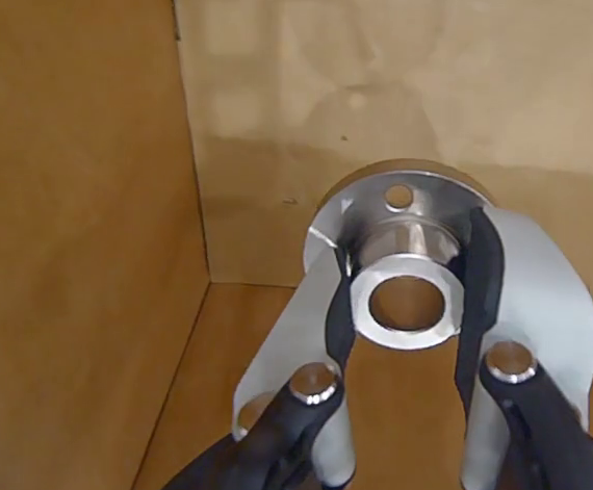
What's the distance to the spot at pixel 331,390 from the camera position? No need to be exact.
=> It's 3 in away.
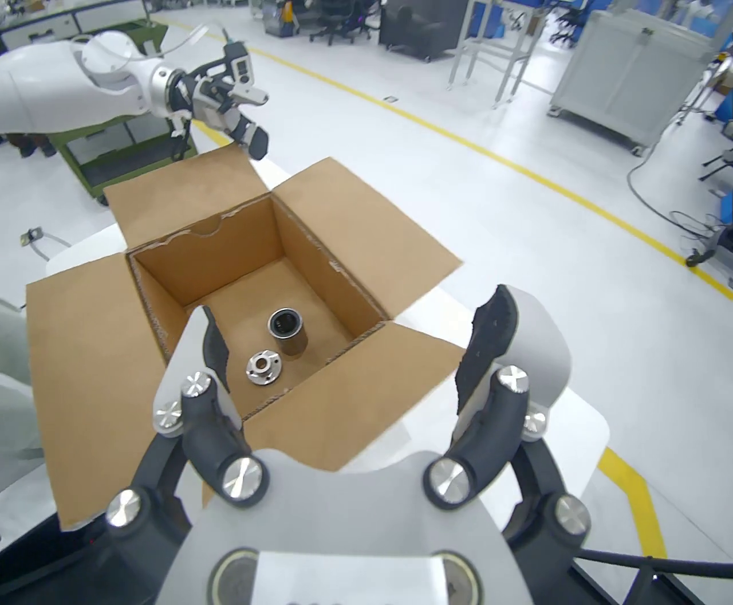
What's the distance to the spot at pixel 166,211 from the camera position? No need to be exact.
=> It's 16 in away.
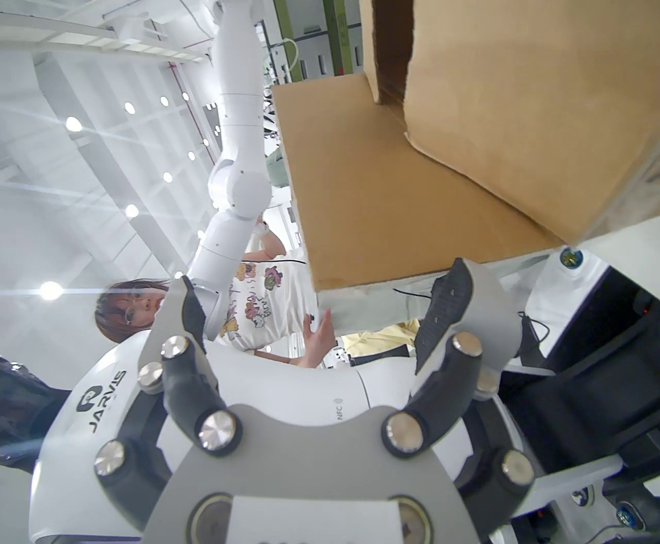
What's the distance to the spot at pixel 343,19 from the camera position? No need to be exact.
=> It's 51 in away.
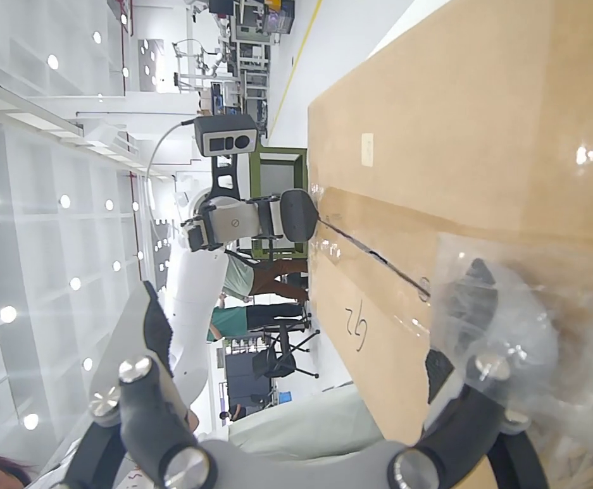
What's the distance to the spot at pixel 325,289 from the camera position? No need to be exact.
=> It's 13 in away.
